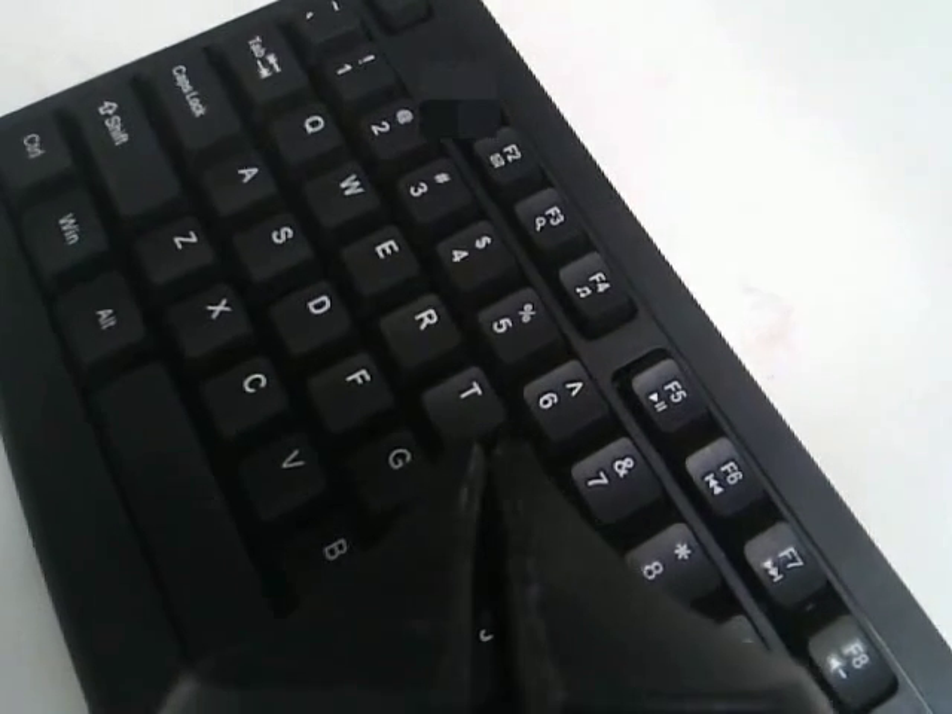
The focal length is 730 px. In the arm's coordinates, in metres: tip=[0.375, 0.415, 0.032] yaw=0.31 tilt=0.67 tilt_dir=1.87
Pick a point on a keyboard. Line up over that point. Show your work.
Keyboard: pixel (272, 293)
Spot straight below the gripper: (479, 537)
Gap right in the image ≈ -0.046 m
Gap up in the image ≈ 0.050 m
Image right, in the arm's axes = (cos(yaw), sin(yaw)) = (cos(0.31), sin(0.31)) = (0.952, 0.305)
Image up, in the arm's axes = (-sin(yaw), cos(yaw)) = (-0.305, 0.952)
Move = gap right · image right + gap up · image up = -0.046 · (0.952, 0.305) + 0.050 · (-0.305, 0.952) = (-0.059, 0.034) m
Target = tip + move = (0.375, 0.415) + (-0.059, 0.034) = (0.316, 0.449) m
Length of the move = √((-0.059)² + 0.034²) = 0.068 m
Already lined up (within 0.02 m)? 0.068 ≥ 0.02, so no
